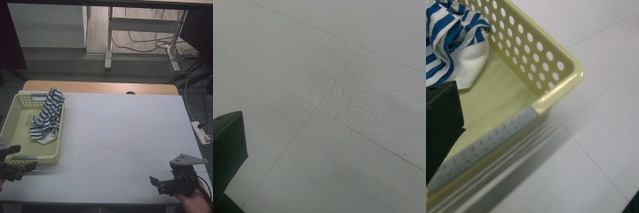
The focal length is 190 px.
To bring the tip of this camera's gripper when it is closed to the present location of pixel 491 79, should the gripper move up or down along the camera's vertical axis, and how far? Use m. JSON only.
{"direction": "up", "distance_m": 0.029}

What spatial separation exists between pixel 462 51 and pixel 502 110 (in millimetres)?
83

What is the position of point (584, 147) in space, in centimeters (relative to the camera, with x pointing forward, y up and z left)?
(21.9, -4.8, -6.0)

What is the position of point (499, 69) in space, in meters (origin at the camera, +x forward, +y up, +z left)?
(0.255, 0.048, 0.043)

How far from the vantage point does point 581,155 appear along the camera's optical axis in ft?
0.702

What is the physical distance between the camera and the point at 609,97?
263 millimetres

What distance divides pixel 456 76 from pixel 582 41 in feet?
0.671

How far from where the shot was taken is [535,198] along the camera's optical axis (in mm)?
186

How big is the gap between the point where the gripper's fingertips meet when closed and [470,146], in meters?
0.056

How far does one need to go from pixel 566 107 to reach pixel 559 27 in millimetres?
155

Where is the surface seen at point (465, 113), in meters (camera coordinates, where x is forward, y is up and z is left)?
(0.218, -0.007, 0.074)

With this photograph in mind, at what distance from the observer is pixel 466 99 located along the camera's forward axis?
0.226 metres

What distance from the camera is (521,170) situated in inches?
7.74

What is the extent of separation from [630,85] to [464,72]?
23.2cm

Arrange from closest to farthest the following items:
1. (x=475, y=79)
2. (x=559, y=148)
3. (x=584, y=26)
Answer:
(x=559, y=148), (x=475, y=79), (x=584, y=26)

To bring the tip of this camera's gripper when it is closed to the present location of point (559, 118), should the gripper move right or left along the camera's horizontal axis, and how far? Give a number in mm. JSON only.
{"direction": "right", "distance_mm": 23}

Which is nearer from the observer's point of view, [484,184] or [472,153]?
[472,153]

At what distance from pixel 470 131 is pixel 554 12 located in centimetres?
25.8

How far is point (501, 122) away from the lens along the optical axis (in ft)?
0.717

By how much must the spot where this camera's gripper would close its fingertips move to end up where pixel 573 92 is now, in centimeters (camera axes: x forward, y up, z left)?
(14.9, 1.4, -4.4)

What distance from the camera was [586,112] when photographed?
9.60 inches

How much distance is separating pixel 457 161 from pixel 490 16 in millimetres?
183

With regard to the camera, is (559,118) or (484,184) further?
(559,118)

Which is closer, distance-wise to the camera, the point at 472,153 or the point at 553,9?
the point at 472,153

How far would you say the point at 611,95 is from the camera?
0.868 feet

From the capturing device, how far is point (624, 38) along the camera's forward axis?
33.7 centimetres

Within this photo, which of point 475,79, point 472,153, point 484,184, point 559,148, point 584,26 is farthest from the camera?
point 584,26
